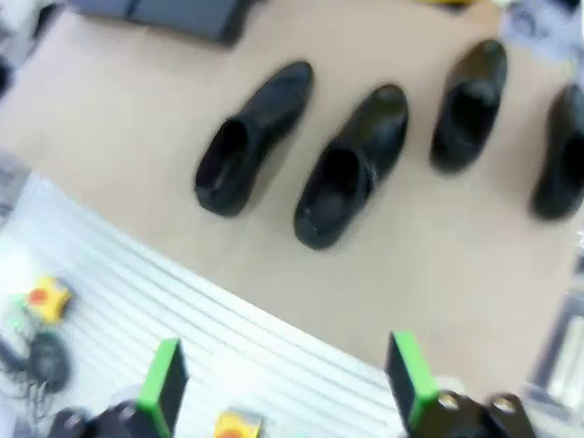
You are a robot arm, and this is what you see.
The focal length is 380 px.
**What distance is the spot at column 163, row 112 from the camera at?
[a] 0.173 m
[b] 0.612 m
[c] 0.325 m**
[b]

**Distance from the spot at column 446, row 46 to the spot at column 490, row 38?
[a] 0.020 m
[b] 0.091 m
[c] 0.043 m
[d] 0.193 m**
[b]

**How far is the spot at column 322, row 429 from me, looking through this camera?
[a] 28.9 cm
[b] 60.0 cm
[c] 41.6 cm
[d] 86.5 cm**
[b]

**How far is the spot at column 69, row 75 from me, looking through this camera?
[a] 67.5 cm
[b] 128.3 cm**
[a]

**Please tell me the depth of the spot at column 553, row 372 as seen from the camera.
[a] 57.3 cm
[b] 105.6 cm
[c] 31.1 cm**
[b]

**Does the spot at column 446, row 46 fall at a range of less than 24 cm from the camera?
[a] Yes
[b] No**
[b]

